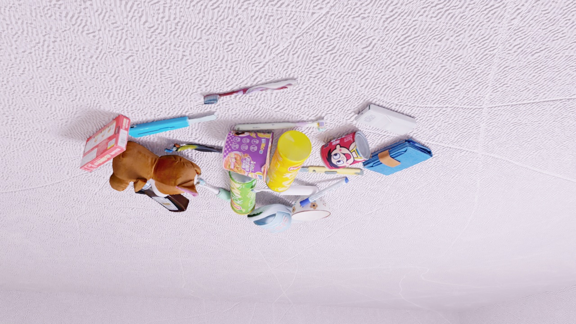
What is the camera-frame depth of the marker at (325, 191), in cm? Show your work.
Opposite edges: (300, 205), (348, 179)
Physical size across the line of sight ~ 14.7 cm
Size in the image = sqrt((348 - 300)**2 + (205 - 179)**2) = 55 px
Focal length ~ 410 px
Distance from the camera = focal length * physical size / size in the image = 410 * 14.7 / 55 = 109.6 cm
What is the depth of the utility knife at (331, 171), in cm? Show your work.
Opposite edges: (300, 168), (363, 172)
Physical size across the line of sight ~ 16.1 cm
Size in the image = sqrt((363 - 300)**2 + (172 - 168)**2) = 63 px
Distance from the camera = focal length * physical size / size in the image = 410 * 16.1 / 63 = 104.8 cm
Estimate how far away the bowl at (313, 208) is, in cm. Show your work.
Opposite edges: (291, 211), (329, 209)
Physical size across the line of sight ~ 10.9 cm
Size in the image = sqrt((329 - 291)**2 + (211 - 209)**2) = 38 px
Distance from the camera = focal length * physical size / size in the image = 410 * 10.9 / 38 = 117.6 cm
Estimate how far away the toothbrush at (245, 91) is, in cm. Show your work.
Opposite edges: (203, 100), (297, 82)
Physical size across the line of sight ~ 17.6 cm
Size in the image = sqrt((297 - 203)**2 + (100 - 82)**2) = 96 px
Distance from the camera = focal length * physical size / size in the image = 410 * 17.6 / 96 = 75.2 cm
